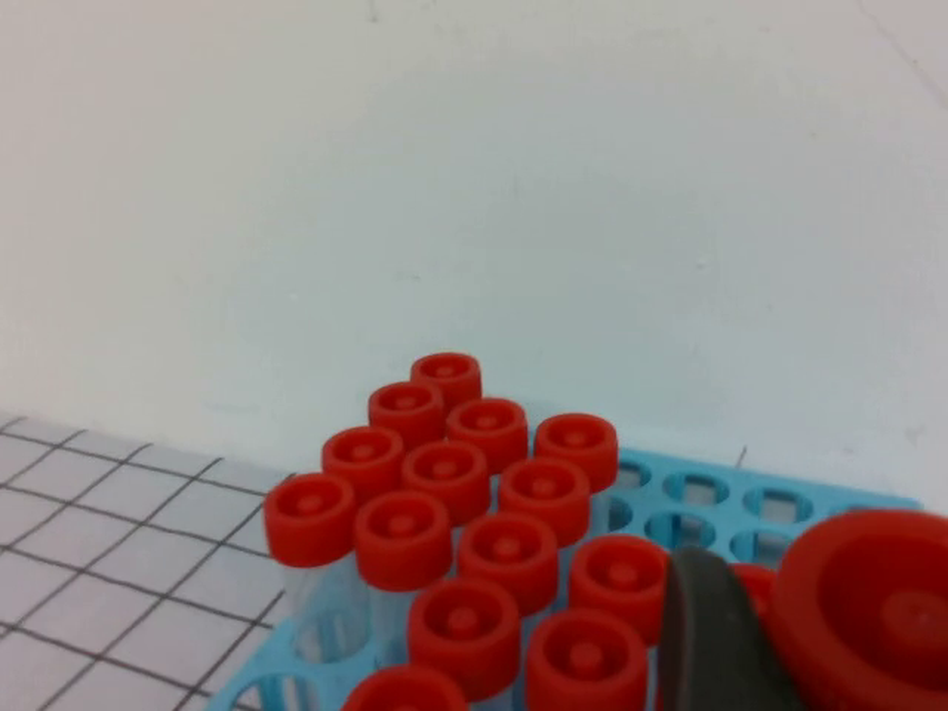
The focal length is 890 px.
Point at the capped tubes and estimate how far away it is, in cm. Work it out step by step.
Location: (489, 548)
Opposite edges: (469, 526), (556, 583)
Apparent size = sqrt((556 - 469)^2 + (583 - 526)^2) = 104 px
Actual size: about 2.8 cm
Distance = focal length * actual size / apparent size = 890 * 2.8 / 104 = 24.0 cm
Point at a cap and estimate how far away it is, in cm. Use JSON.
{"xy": [874, 608], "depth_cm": 11.3}
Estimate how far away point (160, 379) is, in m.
0.484
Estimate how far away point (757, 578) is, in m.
0.229
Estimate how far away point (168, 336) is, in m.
0.470
